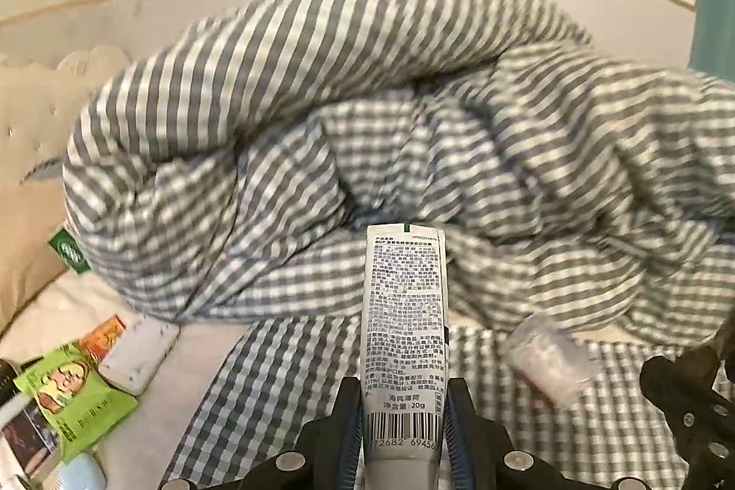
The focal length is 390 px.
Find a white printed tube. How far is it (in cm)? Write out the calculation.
Pixel: (403, 319)
Edges: (361, 373), (447, 373)
Apparent size = 447 - 361 = 86 px
Physical size ≈ 2.8 cm
Depth = focal length × physical size / apparent size = 390 × 2.8 / 86 = 12.7 cm
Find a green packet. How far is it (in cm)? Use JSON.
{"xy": [86, 393], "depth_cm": 27.2}
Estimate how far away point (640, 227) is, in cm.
34.7
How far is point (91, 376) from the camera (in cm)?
29.0
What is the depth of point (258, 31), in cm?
23.2
